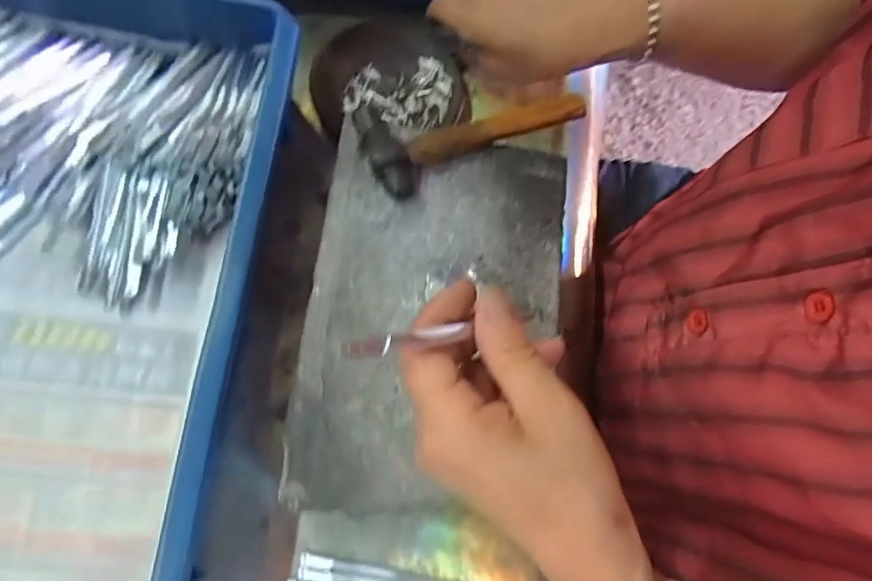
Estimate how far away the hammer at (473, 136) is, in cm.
33.5
